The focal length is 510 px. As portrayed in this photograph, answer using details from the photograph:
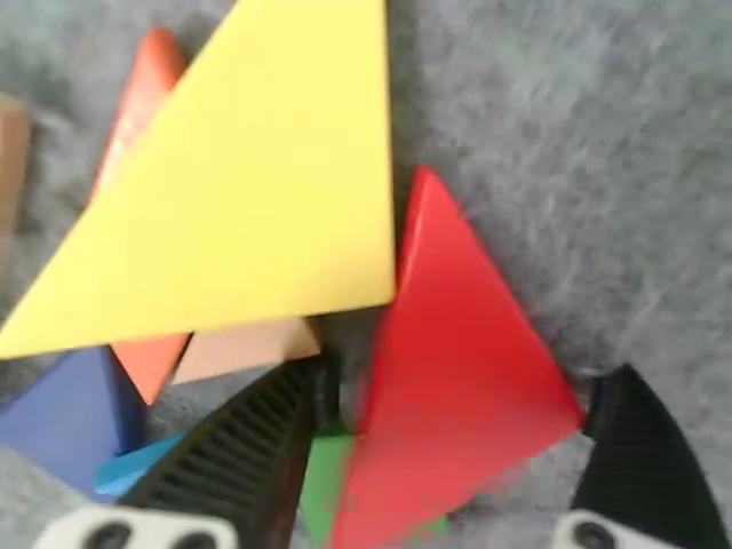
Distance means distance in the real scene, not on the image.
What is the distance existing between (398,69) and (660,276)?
0.063m

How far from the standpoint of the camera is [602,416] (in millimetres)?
101

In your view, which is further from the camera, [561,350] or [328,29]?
[561,350]

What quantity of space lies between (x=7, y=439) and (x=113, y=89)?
0.297ft

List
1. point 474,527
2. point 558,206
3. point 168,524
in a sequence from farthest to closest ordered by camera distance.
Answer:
1. point 474,527
2. point 558,206
3. point 168,524

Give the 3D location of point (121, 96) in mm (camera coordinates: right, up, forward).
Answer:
(-44, 31, 89)

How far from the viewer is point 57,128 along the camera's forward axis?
92 millimetres

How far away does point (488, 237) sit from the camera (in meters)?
0.098

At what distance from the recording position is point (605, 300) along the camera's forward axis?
0.103 metres

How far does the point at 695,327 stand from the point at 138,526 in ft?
0.347

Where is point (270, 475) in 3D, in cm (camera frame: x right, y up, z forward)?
(-1.8, -3.3, 8.5)

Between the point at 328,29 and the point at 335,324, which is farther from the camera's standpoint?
the point at 335,324

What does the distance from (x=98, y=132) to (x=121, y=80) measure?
0.42 inches

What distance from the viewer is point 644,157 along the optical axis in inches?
3.52

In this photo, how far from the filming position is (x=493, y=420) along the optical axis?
0.108 m

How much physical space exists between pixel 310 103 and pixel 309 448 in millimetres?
71

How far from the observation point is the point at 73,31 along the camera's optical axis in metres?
0.085

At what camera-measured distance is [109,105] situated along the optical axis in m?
0.090

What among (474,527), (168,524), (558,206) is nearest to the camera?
(168,524)

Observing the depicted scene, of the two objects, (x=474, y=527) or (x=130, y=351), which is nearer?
(x=130, y=351)

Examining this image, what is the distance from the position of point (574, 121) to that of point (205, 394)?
0.099 m

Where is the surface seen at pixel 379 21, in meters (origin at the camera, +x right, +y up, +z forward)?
(0.000, 0.036, 0.073)

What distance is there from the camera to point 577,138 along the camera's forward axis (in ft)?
0.290
